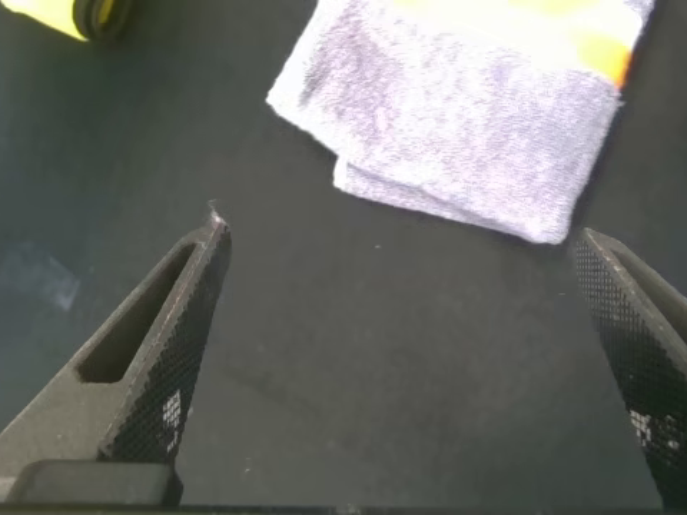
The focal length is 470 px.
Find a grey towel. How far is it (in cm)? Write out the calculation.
Location: (461, 119)
Edge pixels: (283, 69), (596, 156)
Span in the image = sqrt((596 - 283)**2 + (156 - 69)**2) = 325 px
True span ~ 17.0 cm
Distance = focal length * true span / span in the image = 470 * 17.0 / 325 = 24.6 cm
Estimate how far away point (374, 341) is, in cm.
30.1
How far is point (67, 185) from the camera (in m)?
0.323
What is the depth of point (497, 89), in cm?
24.1
